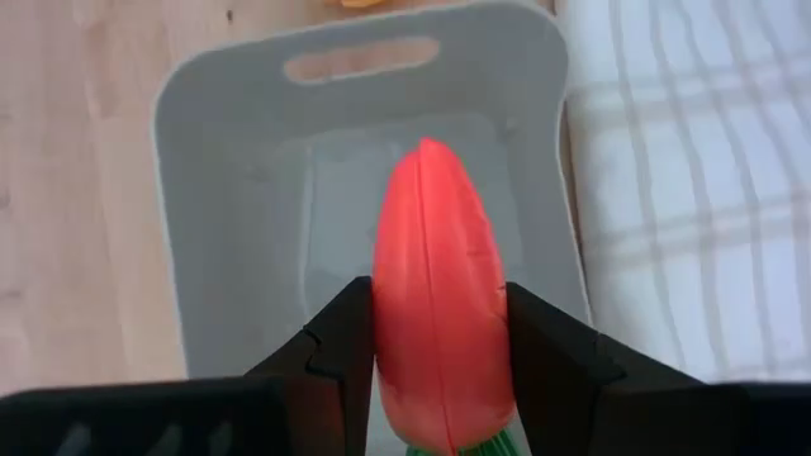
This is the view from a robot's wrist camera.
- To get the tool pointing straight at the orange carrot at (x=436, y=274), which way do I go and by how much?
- left 0.2 in; up 0.7 in
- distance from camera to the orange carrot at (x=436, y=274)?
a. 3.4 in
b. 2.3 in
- a
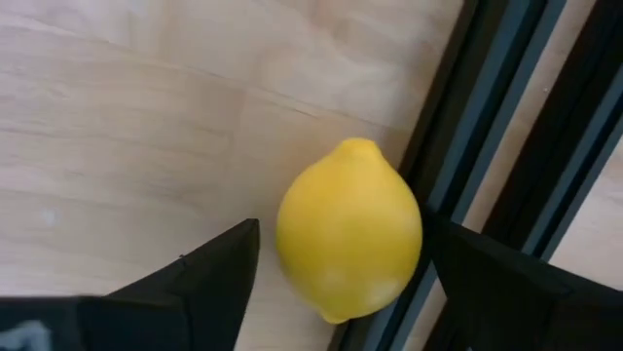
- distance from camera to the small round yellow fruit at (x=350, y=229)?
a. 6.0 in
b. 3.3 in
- b
